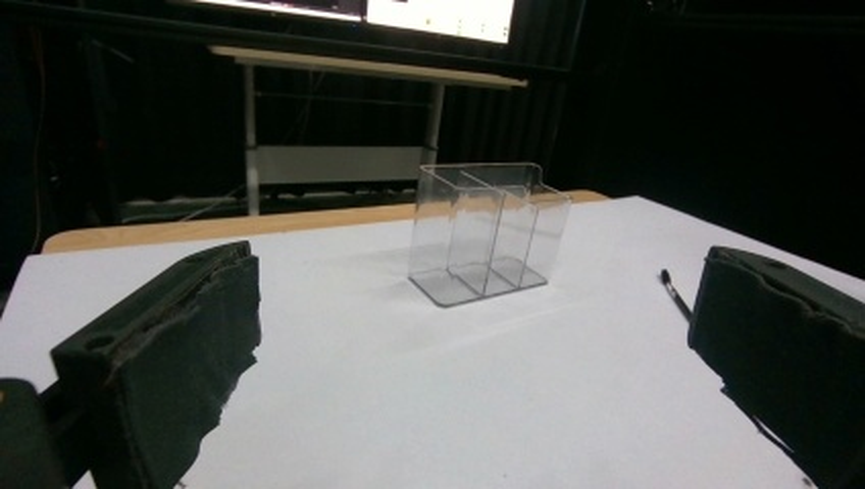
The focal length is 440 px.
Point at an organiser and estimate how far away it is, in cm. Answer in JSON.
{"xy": [490, 216], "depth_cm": 34.2}
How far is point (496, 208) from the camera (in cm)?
34.2
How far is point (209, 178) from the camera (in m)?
2.103
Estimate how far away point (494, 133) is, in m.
2.601
